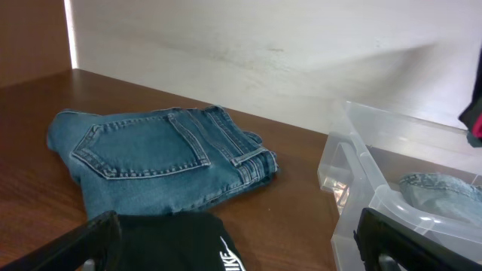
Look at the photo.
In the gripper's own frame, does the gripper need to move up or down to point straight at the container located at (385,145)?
You'd move down.
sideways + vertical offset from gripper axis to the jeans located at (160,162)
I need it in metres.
You'd move 0.104 metres left and 0.094 metres down.
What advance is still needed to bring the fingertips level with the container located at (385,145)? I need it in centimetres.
30.6 centimetres along the approach axis.
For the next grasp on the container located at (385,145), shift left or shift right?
Right, no doubt.
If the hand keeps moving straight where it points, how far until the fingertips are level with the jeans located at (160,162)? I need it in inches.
About 7.6 inches, forward only.
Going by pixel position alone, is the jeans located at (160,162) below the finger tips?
No.
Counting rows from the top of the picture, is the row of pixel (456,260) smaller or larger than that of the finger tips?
The row number is larger for pixel (456,260).
